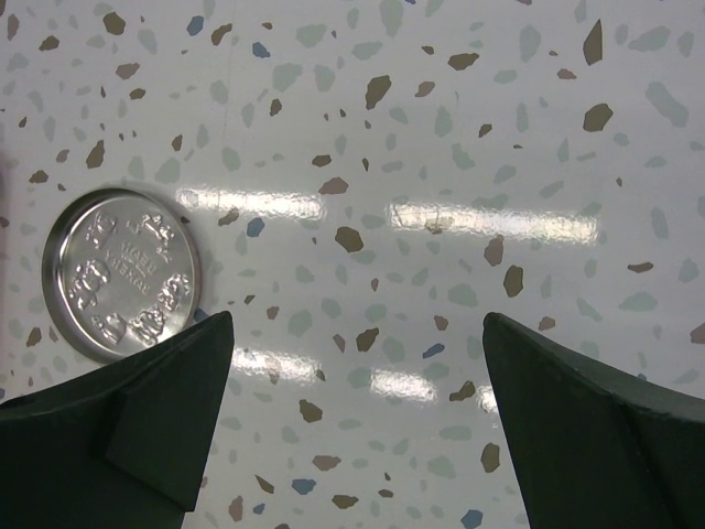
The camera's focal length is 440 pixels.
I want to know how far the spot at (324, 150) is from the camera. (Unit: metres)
The spot at (324, 150) sits about 0.302 m away.

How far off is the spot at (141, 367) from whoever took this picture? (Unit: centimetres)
9.4 cm.

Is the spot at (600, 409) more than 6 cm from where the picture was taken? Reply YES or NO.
YES

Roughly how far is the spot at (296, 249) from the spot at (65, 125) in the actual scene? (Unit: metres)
My estimate is 0.221 m.

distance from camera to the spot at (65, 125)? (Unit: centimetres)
The camera is 34.6 cm from the spot at (65, 125).

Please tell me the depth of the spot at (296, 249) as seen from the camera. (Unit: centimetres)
It's 31.0 cm away.

